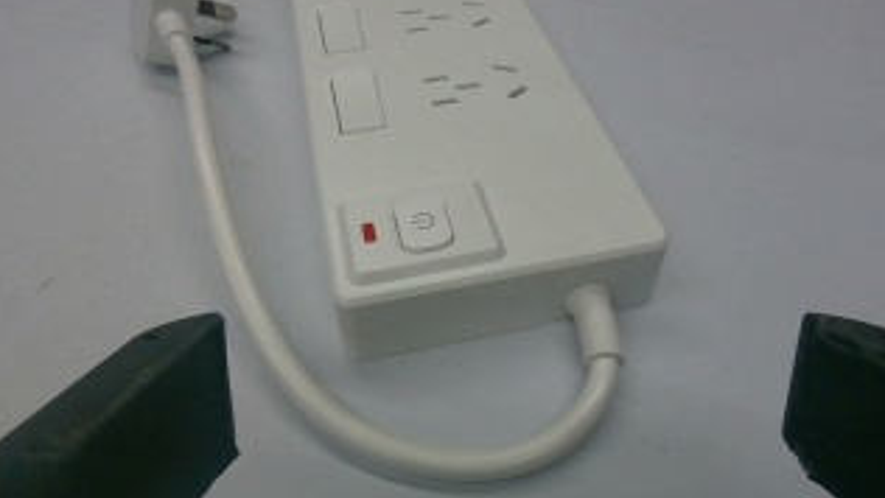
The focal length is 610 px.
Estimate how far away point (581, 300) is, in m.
0.16
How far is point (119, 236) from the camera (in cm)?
18.9
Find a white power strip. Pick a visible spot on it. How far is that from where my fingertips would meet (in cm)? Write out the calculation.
Where the fingertips would meet: at (498, 334), depth ≈ 11.2 cm
White power strip: at (488, 214), depth ≈ 15.8 cm
Ahead = object depth − fingertip depth = 15.8 − 11.2 = 4.6 cm
Right of the fingertips ≈ 0.1 cm
Down from the fingertips ≈ -2.8 cm
Straight-line distance = √(ahead² + right² + down²) = √(4.6² + 0.1² + (-2.8)²) = 5.4 cm
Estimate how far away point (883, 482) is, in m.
0.08
